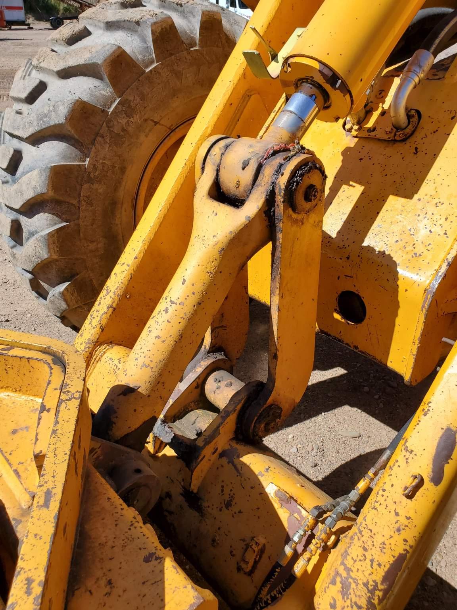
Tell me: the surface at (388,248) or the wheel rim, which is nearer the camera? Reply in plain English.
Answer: The surface at (388,248) is closer.
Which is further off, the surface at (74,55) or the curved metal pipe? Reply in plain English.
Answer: The more distant is the surface at (74,55).
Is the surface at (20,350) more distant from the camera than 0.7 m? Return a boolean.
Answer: True
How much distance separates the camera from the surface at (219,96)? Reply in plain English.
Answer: Looks like 1.85 m.
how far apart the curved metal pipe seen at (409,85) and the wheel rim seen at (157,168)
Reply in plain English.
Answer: 0.90 m
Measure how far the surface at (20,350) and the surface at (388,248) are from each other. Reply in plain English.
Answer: Just about 0.86 m.
